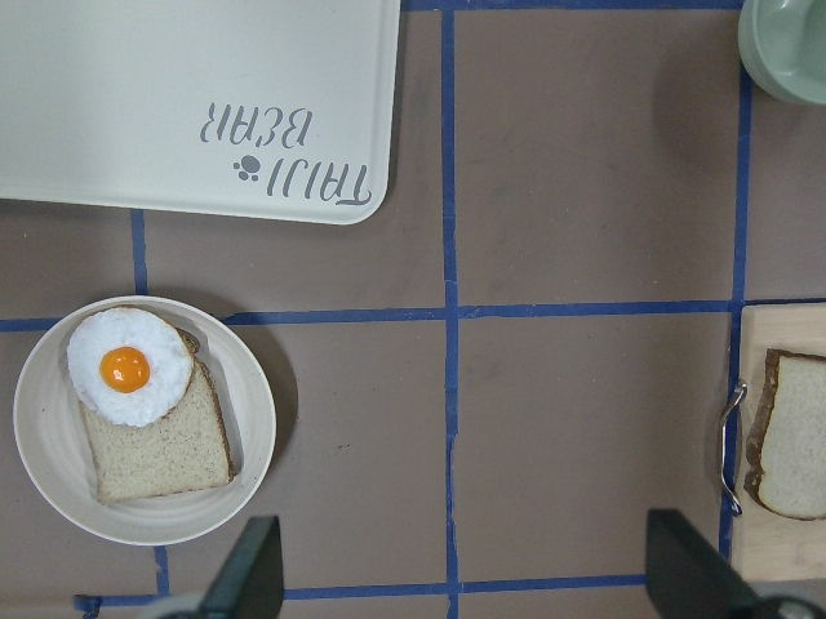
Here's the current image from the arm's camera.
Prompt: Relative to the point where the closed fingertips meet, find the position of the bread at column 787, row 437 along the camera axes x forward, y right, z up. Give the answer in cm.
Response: (32.2, 28.8, -4.6)

